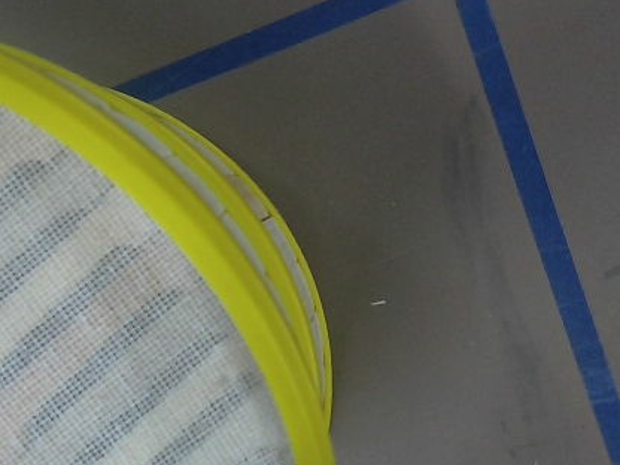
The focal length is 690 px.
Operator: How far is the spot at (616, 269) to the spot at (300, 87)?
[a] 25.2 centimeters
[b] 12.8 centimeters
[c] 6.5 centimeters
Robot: [b] 12.8 centimeters
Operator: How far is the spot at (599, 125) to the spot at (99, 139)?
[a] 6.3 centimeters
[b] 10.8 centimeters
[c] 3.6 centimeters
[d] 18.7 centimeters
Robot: [d] 18.7 centimeters
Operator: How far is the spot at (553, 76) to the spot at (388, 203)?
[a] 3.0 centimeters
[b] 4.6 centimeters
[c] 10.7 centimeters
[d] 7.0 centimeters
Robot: [d] 7.0 centimeters
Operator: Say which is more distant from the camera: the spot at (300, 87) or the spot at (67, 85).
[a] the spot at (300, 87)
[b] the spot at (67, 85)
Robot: [a] the spot at (300, 87)
